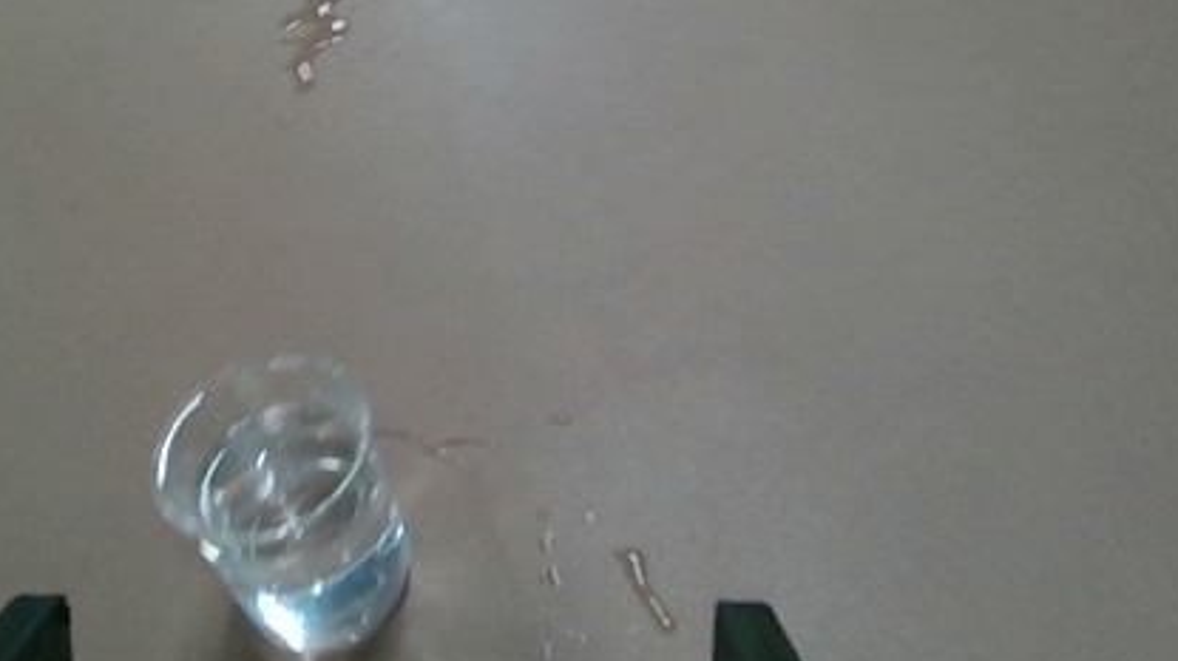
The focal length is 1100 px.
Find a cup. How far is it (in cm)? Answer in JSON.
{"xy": [271, 475], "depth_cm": 28.8}
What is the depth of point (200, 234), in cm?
37.6
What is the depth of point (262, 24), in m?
0.46
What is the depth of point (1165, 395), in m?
0.28
